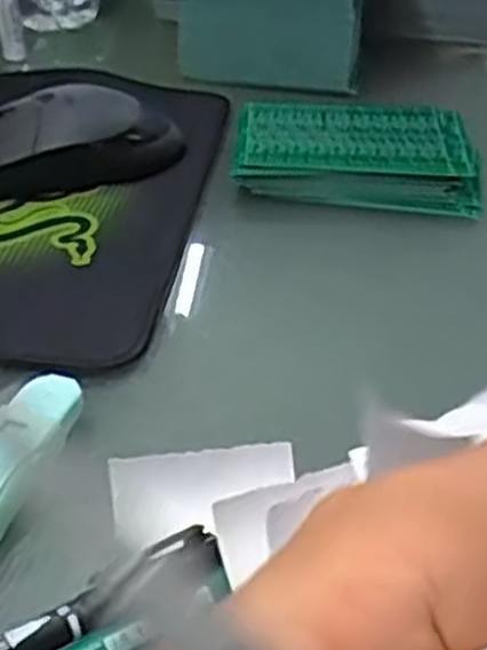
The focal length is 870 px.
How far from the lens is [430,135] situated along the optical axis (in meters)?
0.44

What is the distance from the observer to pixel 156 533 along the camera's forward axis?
0.856 feet

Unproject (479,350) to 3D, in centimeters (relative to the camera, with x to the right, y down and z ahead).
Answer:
(10.4, 1.1, 38.0)

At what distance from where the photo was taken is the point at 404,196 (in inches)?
16.55

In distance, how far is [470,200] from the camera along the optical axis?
0.42 metres

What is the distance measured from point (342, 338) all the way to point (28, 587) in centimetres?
18.5

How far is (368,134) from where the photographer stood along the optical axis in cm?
44.6

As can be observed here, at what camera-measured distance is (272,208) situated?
426 mm

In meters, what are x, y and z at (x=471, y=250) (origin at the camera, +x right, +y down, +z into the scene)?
(0.108, -0.035, 0.410)

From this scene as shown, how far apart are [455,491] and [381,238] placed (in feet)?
1.02

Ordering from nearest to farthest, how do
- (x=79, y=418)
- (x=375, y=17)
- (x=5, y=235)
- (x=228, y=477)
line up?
1. (x=228, y=477)
2. (x=79, y=418)
3. (x=5, y=235)
4. (x=375, y=17)

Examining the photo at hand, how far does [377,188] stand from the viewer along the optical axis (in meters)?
0.42

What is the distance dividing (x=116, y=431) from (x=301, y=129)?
21.3 cm

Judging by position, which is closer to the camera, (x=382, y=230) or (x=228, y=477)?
(x=228, y=477)

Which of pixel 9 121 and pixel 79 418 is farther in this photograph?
pixel 9 121

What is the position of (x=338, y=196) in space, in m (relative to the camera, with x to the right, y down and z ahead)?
(0.046, -0.061, 0.423)

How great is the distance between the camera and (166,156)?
46.1 cm

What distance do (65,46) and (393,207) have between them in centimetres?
30.2

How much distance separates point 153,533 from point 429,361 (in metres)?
0.17

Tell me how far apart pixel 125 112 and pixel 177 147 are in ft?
0.12

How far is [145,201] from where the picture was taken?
0.42 m

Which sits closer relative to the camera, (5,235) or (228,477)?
(228,477)

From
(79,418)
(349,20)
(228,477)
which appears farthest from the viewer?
(349,20)
